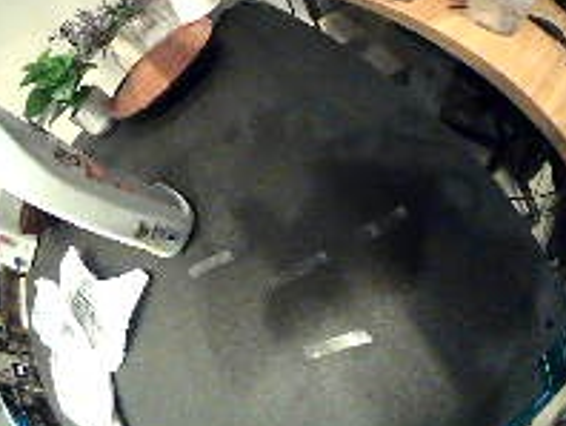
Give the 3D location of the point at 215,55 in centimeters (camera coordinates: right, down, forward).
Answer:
(-12.0, -27.0, 30.3)

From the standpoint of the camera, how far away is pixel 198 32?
0.964ft

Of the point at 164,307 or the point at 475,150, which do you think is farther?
the point at 475,150

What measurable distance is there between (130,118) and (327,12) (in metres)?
0.68

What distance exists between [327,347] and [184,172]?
22.8cm

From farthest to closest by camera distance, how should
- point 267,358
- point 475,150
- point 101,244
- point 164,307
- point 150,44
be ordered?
point 475,150 → point 150,44 → point 101,244 → point 164,307 → point 267,358

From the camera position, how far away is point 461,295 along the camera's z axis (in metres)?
0.12

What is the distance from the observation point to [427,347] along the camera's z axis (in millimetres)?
121

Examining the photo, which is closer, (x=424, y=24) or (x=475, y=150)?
(x=424, y=24)

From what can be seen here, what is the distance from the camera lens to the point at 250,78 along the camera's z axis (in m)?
0.25

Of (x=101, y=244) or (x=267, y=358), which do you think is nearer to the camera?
(x=267, y=358)

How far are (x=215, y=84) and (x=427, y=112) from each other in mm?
279

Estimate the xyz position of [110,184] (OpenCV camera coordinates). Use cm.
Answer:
(-12.4, -1.6, 12.7)

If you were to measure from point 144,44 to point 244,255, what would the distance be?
0.62 metres

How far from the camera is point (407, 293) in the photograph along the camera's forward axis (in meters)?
0.14

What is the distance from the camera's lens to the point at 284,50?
0.25 m

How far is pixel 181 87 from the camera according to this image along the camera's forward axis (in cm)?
30.3

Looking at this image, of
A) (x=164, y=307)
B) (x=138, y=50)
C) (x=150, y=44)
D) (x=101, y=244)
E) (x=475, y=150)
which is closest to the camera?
(x=164, y=307)

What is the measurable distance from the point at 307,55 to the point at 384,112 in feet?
0.45

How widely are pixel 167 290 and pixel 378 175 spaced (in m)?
0.23

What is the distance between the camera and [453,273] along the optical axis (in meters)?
0.13

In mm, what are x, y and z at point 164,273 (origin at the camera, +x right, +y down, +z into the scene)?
(-125, 66, 209)

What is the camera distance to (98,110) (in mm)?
313
